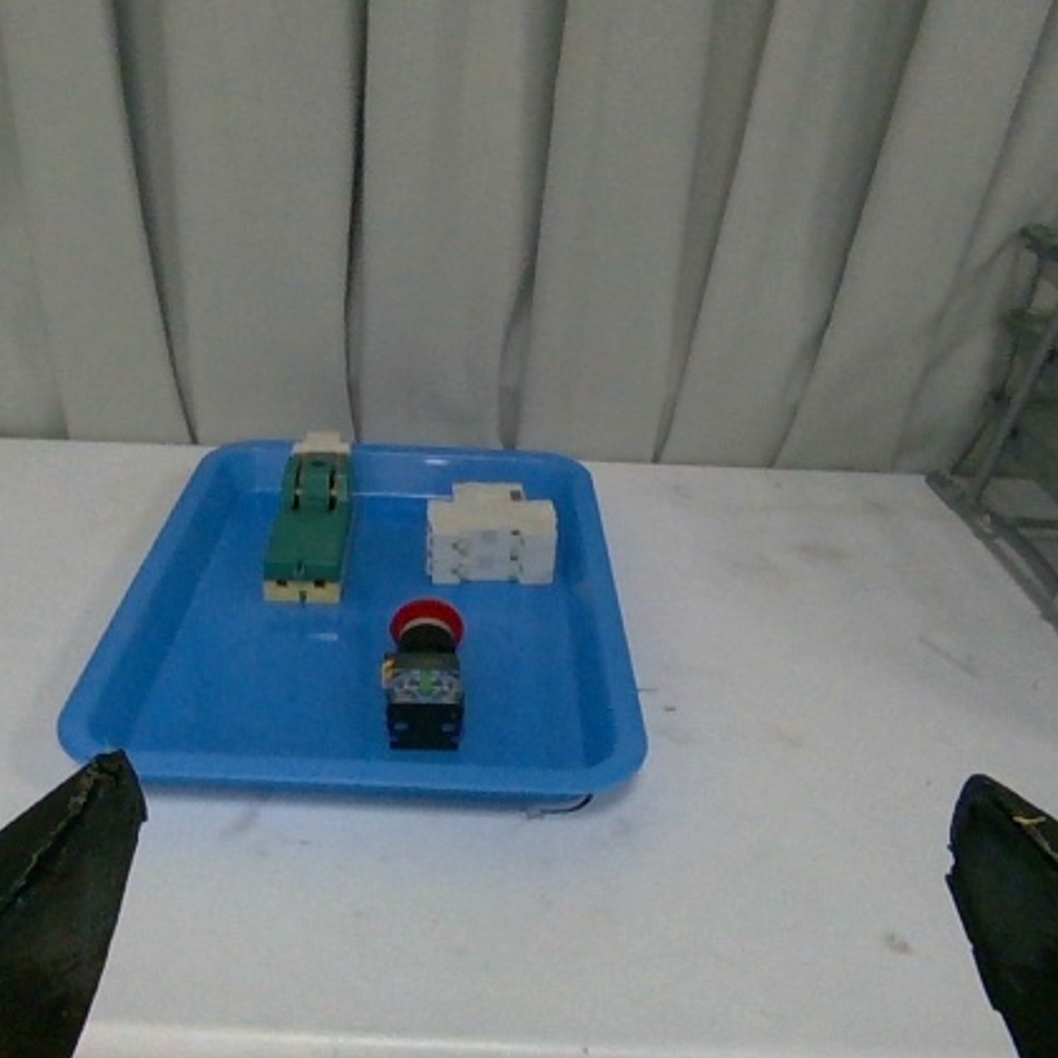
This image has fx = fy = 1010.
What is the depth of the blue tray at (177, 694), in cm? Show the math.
Physical size ≈ 26.2 cm
Edge pixels: (122, 604), (623, 636)
Size in the image = √((623 - 122)² + (636 - 604)²) = 502 px
Distance from the camera = focal length · physical size / size in the image = 1010 · 26.2 / 502 = 52.7 cm
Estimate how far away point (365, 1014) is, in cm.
36.5
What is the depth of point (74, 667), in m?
0.534
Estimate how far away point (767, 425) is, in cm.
73.4
